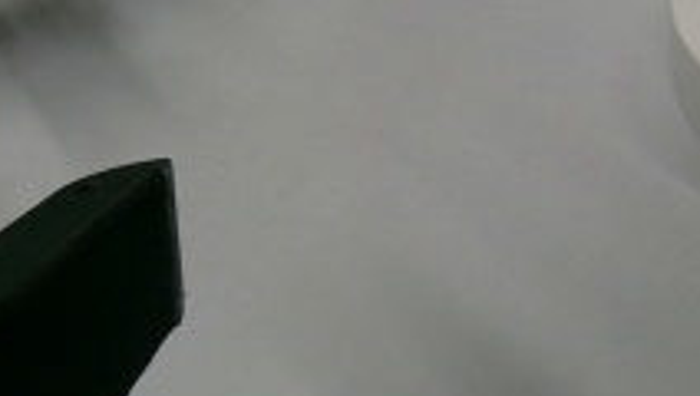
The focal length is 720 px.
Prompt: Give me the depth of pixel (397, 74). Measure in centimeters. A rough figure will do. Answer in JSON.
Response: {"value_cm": 25}

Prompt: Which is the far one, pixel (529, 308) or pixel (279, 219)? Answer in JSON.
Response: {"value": "pixel (279, 219)"}

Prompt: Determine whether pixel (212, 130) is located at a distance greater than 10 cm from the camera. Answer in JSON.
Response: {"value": true}

